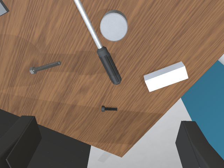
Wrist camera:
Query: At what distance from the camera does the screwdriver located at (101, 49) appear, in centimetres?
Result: 21.8
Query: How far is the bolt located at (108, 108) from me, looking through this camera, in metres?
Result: 0.275
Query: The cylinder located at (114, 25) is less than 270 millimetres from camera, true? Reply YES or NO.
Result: YES
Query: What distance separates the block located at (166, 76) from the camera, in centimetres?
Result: 23.1
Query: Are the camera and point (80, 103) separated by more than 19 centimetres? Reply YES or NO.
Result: YES
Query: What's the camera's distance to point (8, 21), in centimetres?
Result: 21.8
